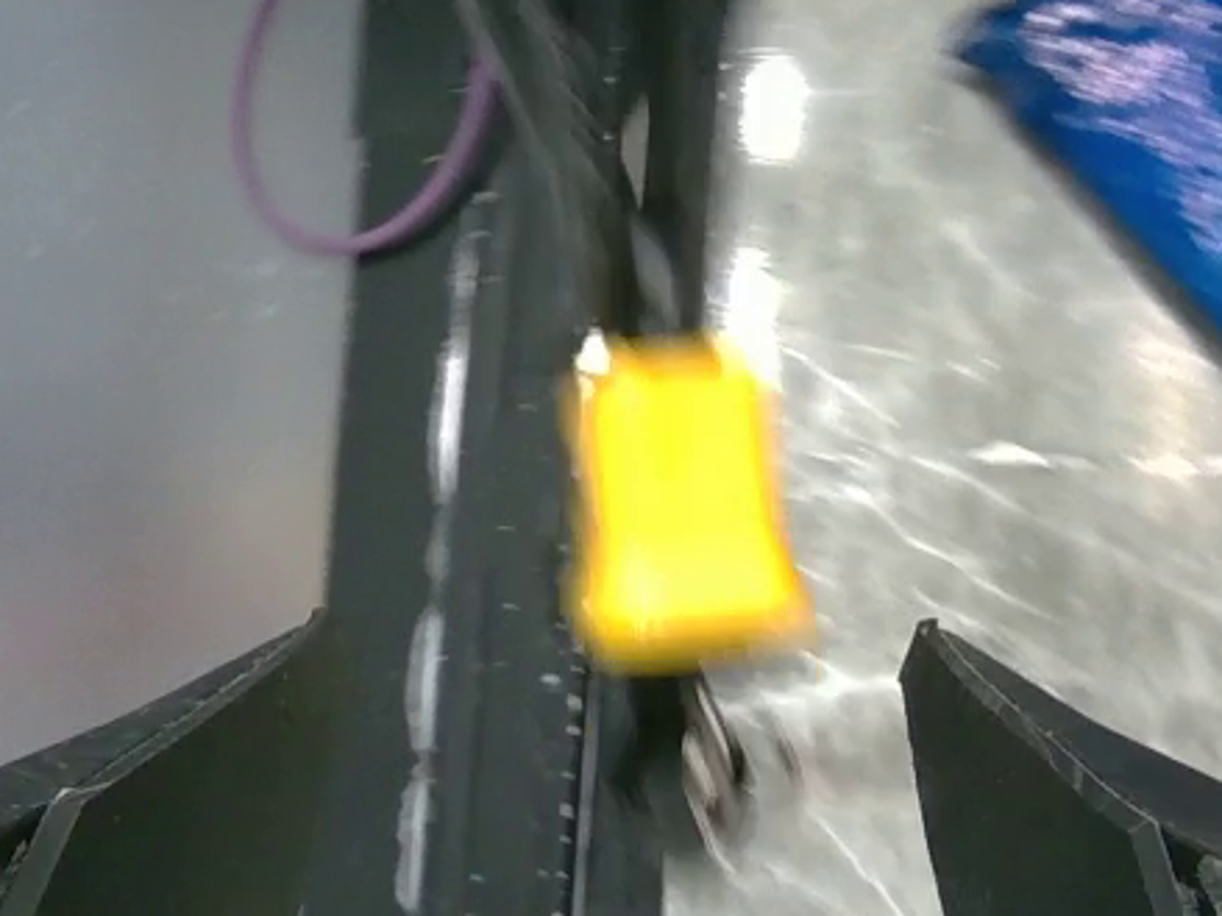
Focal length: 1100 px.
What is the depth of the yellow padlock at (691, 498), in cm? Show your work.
True span ≈ 2.5 cm
Opposite edges: (578, 520), (774, 482)
Apparent span = sqrt((774 - 578)^2 + (520 - 482)^2) = 200 px
Depth = focal length * true span / apparent span = 1100 * 2.5 / 200 = 13.8 cm
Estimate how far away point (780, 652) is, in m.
0.406
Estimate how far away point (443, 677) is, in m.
0.440
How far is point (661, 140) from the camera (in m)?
0.141
